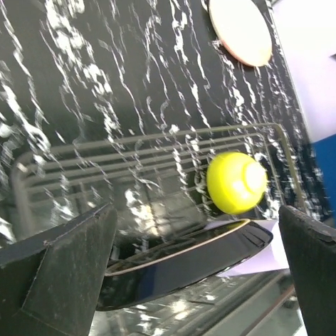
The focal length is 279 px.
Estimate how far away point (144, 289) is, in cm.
20.9
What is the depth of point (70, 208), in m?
0.342
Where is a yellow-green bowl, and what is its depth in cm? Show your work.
Pixel: (236, 182)
Edge pixels: (237, 152), (237, 214)
Apparent size = 214 − 152 = 62 px
True size ≈ 10.5 cm
Distance from the camera = focal length × true size ÷ apparent size = 279 × 10.5 ÷ 62 = 47.2 cm
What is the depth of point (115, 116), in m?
0.409
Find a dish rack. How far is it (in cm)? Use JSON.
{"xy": [152, 137], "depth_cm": 44.3}
